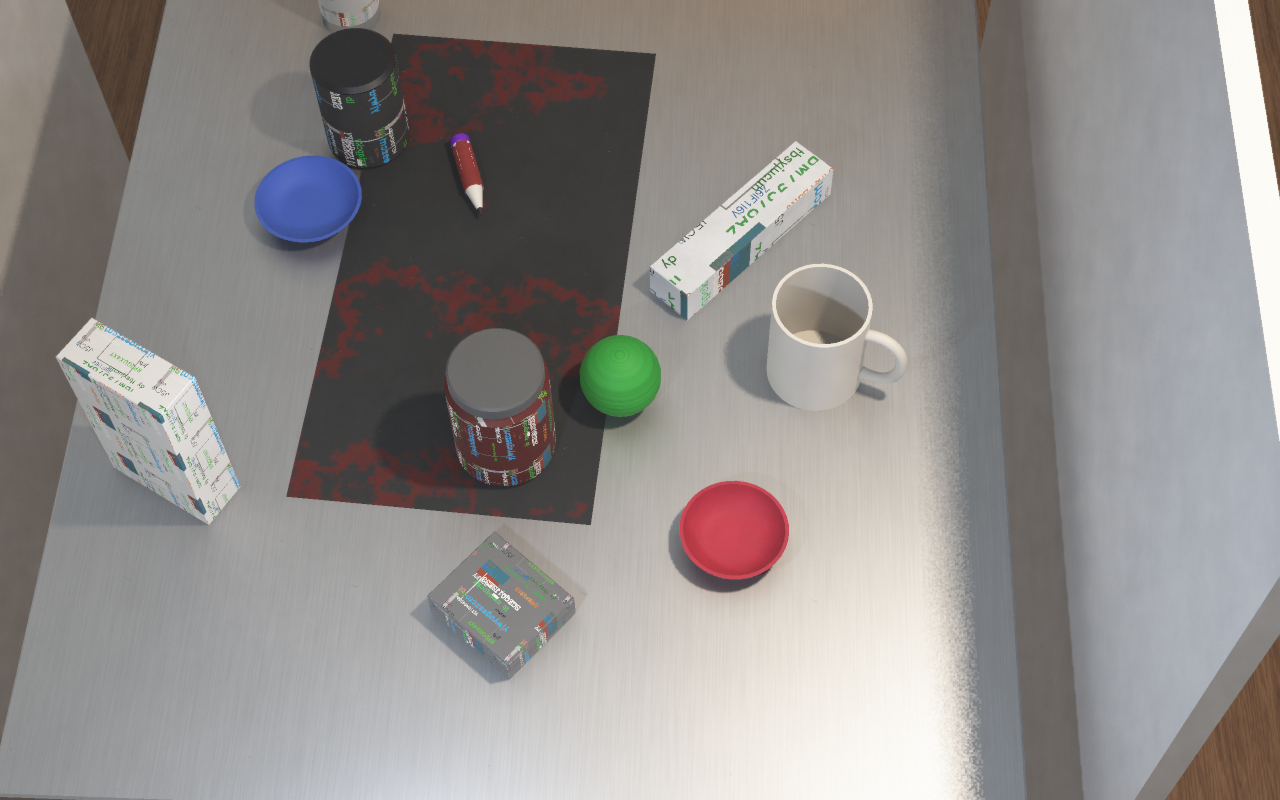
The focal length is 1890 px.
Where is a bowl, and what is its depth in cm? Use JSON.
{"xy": [308, 198], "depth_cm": 167.7}
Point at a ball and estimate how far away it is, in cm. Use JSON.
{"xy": [620, 375], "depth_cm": 151.2}
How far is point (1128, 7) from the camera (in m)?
1.370
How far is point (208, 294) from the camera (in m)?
1.632
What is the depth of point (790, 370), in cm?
152.6
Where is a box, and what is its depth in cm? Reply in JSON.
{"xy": [501, 604], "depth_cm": 144.8}
